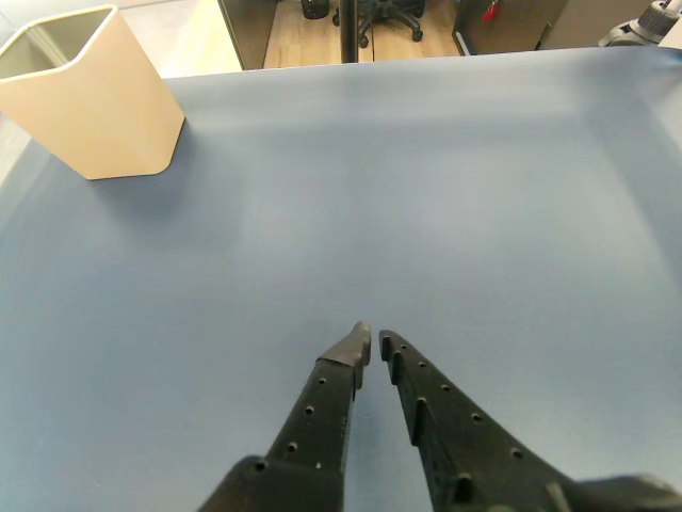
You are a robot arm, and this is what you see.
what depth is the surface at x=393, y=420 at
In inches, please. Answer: 5.4 inches
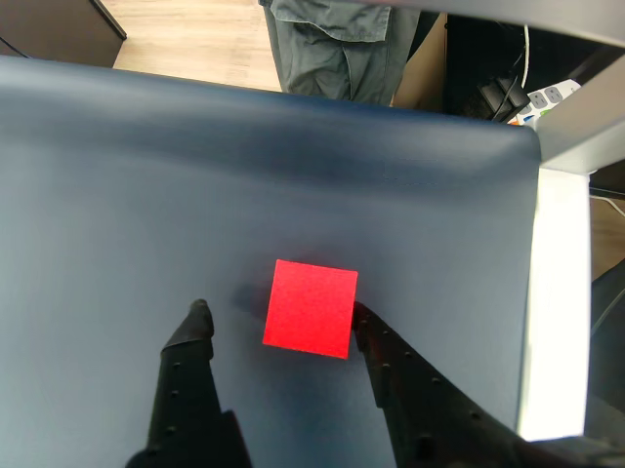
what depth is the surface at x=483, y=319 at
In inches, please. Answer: 5.3 inches
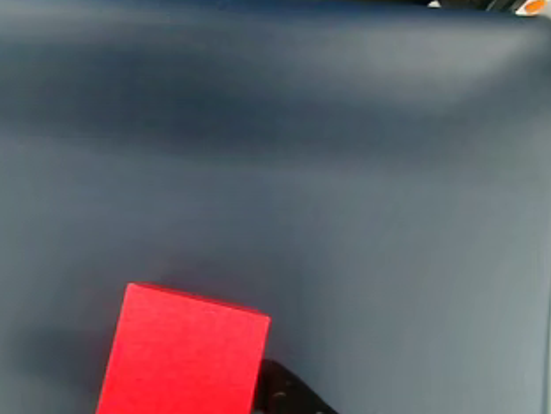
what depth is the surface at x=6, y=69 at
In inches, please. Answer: 5.0 inches
